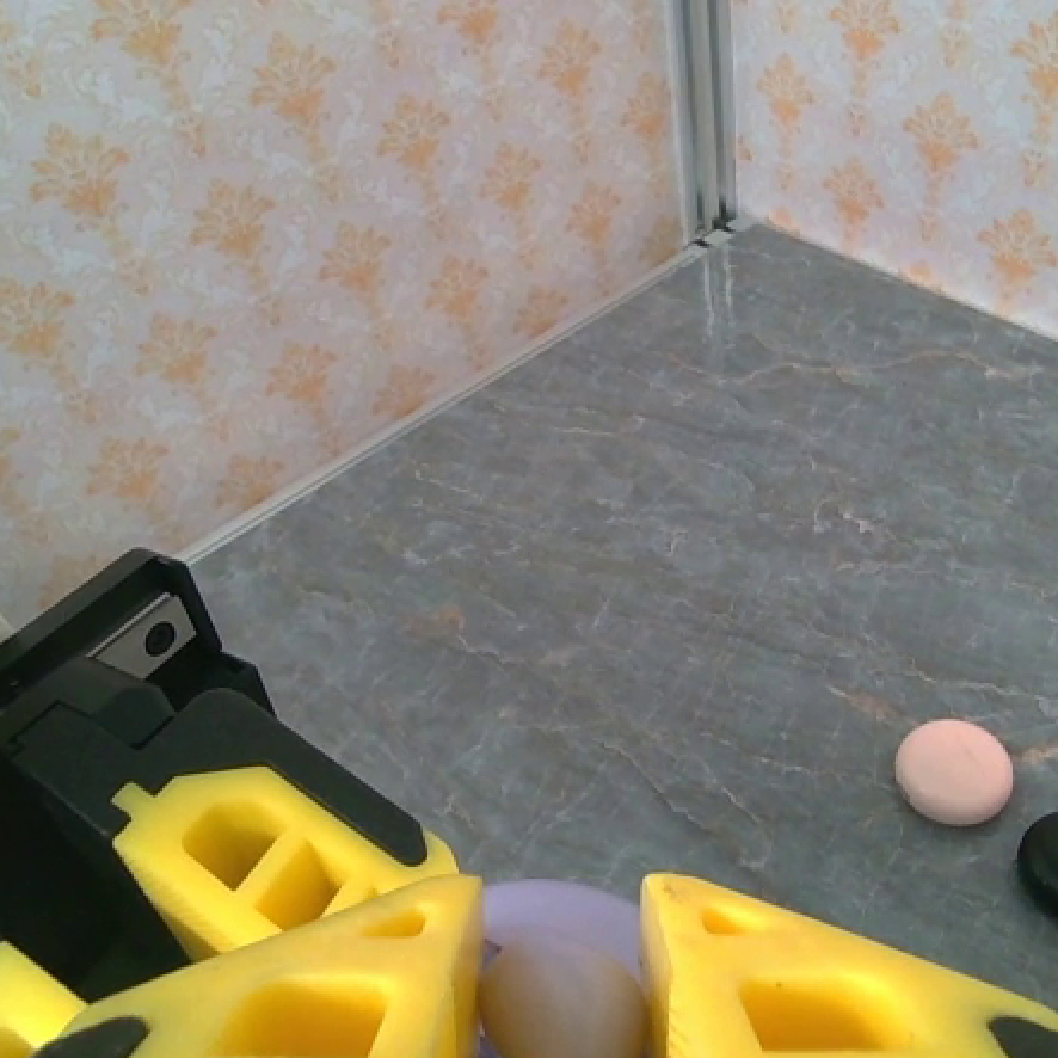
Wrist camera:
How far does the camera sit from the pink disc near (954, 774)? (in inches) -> 16.2 inches
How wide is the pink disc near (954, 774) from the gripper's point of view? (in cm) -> 4.8 centimeters
